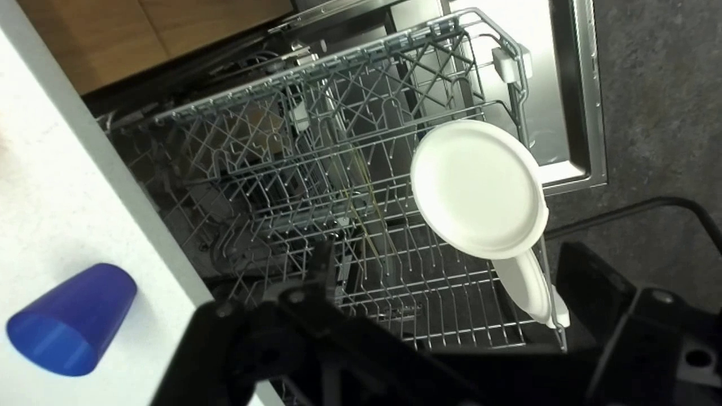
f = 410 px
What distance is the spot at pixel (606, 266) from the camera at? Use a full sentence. Relative to the camera, the spot at pixel (606, 266) sits at a depth of 13.2 cm.
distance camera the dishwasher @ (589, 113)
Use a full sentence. In this image, the depth of the dishwasher @ (589, 113) is roughly 88.9 cm.
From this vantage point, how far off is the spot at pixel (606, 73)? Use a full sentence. The distance from the camera to the spot at pixel (606, 73) is 106.5 cm.
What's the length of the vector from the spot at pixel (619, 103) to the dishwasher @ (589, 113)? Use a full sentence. Between the spot at pixel (619, 103) and the dishwasher @ (589, 113), the distance is 29.2 cm.
